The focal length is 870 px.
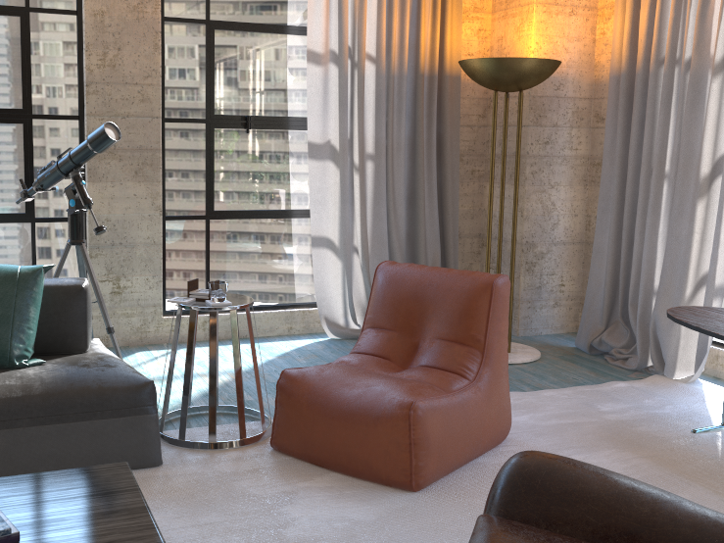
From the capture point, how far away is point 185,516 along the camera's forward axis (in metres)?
3.05

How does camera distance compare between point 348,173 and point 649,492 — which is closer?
point 649,492

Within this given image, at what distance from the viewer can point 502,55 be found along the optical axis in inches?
241

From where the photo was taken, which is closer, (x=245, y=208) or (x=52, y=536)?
(x=52, y=536)

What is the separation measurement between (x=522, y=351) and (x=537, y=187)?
3.82 feet

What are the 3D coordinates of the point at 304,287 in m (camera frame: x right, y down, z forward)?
(-0.40, 0.11, 6.03)

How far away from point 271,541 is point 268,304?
315 centimetres

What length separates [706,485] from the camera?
11.4ft

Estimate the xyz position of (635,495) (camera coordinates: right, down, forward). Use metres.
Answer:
(0.65, 0.54, 2.12)

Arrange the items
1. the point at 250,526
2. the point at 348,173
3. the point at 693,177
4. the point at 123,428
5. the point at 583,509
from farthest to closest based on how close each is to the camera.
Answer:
1. the point at 348,173
2. the point at 693,177
3. the point at 123,428
4. the point at 250,526
5. the point at 583,509

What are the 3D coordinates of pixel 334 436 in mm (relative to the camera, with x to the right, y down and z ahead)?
(-111, 660, 3485)

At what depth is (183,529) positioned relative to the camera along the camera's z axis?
2.94 meters

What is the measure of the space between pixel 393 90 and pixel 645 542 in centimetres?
422

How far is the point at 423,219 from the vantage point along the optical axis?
589 cm

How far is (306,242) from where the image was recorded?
19.6 ft

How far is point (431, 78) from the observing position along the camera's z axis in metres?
5.95

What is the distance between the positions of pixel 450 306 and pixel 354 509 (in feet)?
3.50

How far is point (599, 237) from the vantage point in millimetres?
5768

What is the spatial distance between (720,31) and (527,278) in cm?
204

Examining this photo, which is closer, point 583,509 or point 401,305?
point 583,509

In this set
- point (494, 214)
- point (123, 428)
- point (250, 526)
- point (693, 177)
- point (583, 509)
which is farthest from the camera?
point (494, 214)

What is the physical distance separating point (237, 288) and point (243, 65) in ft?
4.85

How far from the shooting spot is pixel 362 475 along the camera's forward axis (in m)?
3.43
